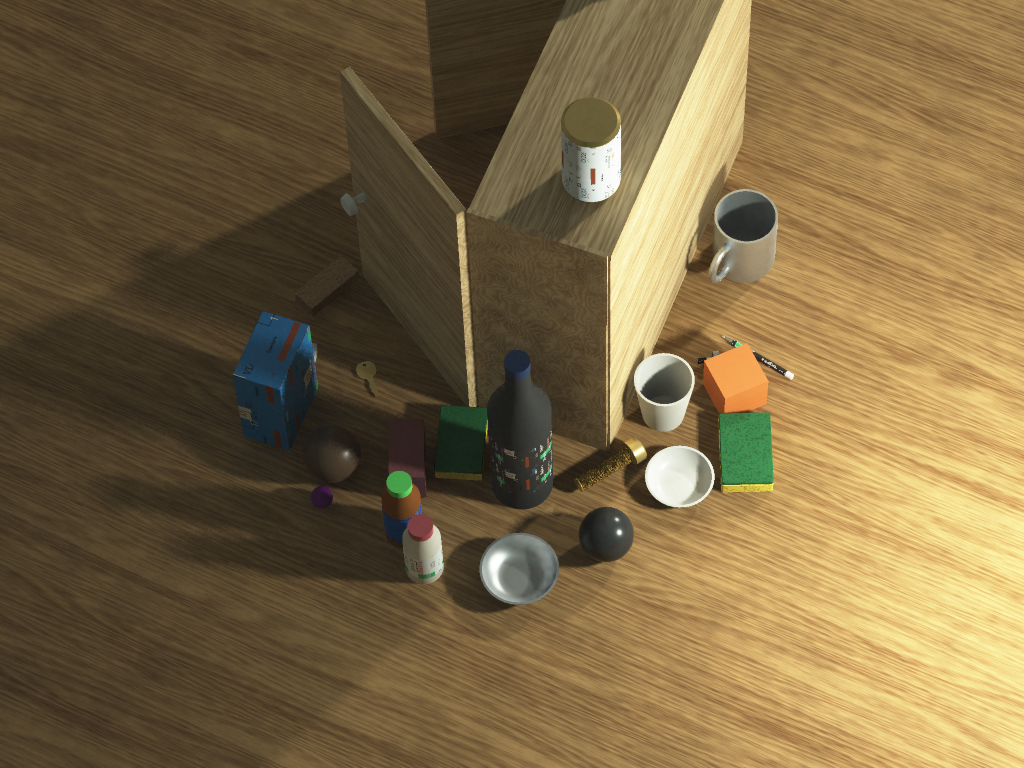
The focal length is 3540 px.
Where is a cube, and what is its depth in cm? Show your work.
Position in the image: (735, 381)
Edge pixels: (723, 353), (747, 411)
Span in pixels = √((747 − 723)² + (411 − 353)²) = 63 px
Actual span ≈ 7.9 cm
Depth = focal length × actual span / span in pixels = 3540 × 7.9 / 63 = 443.9 cm
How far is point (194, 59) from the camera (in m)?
4.643
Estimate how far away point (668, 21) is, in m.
4.098
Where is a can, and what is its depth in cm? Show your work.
Position in the image: (591, 149)
Edge pixels: (561, 149), (620, 149)
Span in pixels = 620 − 561 = 59 px
Actual span ≈ 6.5 cm
Depth = focal length × actual span / span in pixels = 3540 × 6.5 / 59 = 390.0 cm
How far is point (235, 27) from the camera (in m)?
4.666
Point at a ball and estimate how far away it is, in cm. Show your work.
Position in the image: (606, 534)
Edge pixels: (579, 534), (633, 534)
Span in pixels = 633 − 579 = 54 px
Actual span ≈ 6.5 cm
Depth = focal length × actual span / span in pixels = 3540 × 6.5 / 54 = 426.1 cm
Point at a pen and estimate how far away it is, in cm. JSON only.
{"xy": [764, 360], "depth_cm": 439.7}
